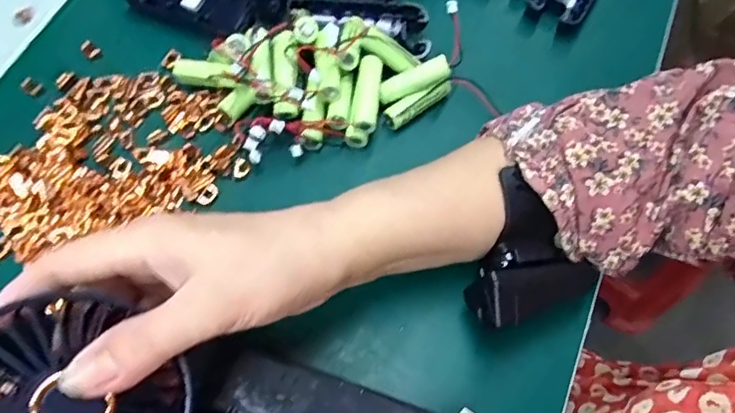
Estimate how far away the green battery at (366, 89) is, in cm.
34.2
